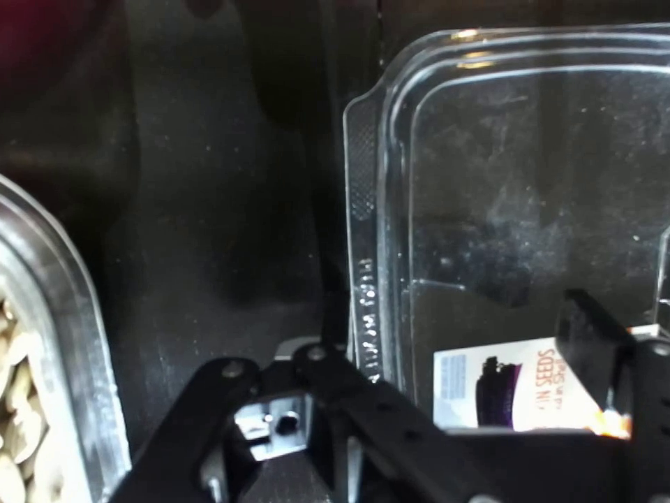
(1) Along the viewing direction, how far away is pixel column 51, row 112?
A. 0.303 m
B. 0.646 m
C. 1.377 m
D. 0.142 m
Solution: D
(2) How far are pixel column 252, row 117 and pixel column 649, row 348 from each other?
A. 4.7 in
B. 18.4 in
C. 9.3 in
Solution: A
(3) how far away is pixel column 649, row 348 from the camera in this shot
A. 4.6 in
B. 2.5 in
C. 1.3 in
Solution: A
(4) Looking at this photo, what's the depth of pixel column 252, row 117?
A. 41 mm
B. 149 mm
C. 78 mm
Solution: B
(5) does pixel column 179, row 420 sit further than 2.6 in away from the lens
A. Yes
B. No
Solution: A
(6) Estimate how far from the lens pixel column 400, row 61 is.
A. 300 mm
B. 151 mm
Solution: B
